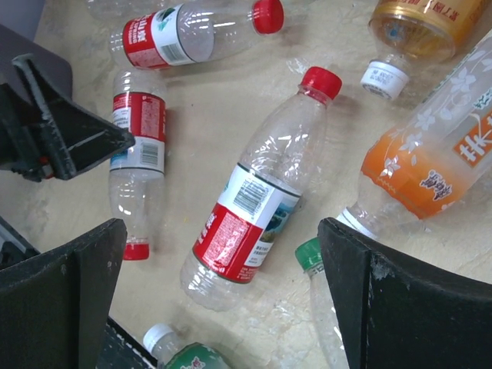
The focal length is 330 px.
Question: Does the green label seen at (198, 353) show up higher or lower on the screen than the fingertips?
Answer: lower

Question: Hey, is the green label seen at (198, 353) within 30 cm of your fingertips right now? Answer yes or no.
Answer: yes

